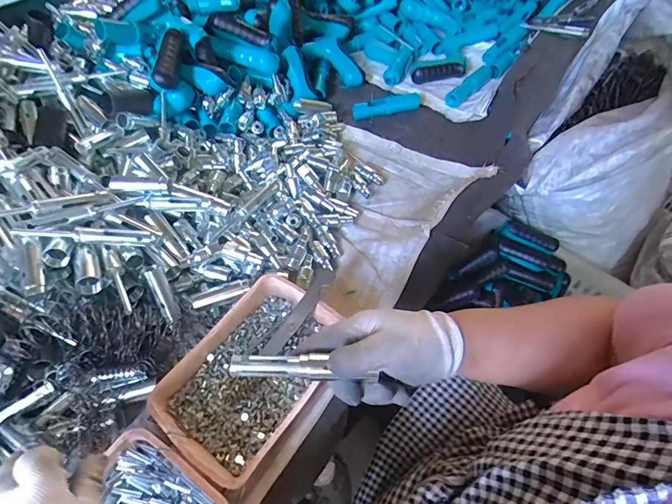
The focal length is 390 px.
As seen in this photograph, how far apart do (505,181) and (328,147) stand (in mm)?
291

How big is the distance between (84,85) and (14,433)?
49.3 centimetres

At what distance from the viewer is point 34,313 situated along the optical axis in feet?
1.378

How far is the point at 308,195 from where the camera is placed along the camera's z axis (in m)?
0.589

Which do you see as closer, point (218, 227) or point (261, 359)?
point (261, 359)

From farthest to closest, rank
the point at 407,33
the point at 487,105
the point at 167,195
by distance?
the point at 407,33 → the point at 487,105 → the point at 167,195

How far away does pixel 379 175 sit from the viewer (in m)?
0.637

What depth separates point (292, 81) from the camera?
2.445 ft

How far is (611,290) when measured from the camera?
0.802m

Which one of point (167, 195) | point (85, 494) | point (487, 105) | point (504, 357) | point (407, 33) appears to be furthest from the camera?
point (407, 33)

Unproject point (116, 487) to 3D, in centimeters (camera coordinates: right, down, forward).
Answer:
(-21.1, 22.6, 37.9)

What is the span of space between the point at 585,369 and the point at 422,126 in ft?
1.600

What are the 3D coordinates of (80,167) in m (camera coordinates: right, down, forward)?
(-0.330, -0.109, 0.510)

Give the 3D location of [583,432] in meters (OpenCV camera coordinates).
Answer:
(0.163, 0.119, 0.259)

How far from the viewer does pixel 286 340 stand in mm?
459

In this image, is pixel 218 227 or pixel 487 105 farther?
pixel 487 105

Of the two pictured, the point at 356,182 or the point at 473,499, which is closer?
the point at 473,499

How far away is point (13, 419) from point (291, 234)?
14.18 inches

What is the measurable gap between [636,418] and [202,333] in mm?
430

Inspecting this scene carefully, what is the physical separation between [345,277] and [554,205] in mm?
496

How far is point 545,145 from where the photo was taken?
0.681 meters

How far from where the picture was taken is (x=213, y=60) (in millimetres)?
677

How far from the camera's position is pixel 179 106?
25.42 inches
